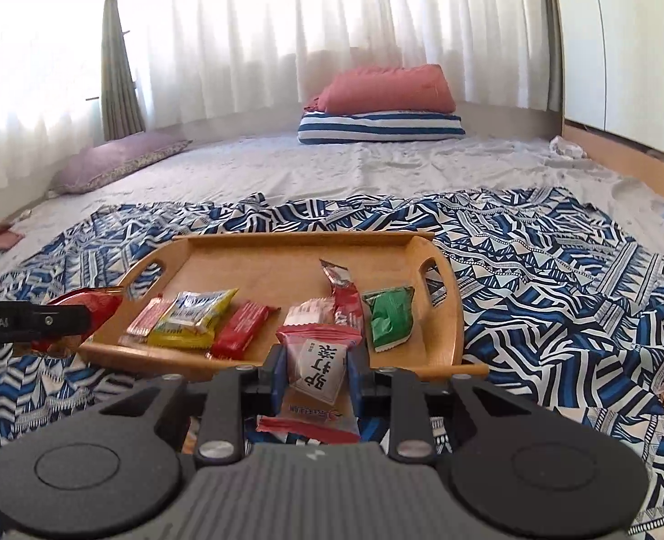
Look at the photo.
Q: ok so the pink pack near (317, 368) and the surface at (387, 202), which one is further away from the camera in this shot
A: The surface at (387, 202)
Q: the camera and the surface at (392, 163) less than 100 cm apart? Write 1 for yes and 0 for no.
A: 1
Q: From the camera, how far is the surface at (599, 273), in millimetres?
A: Roughly 359 mm
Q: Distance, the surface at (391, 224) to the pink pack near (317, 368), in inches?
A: Roughly 16.4 in
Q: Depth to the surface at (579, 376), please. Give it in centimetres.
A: Roughly 22.0 cm
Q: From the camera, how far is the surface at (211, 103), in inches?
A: Roughly 59.8 in
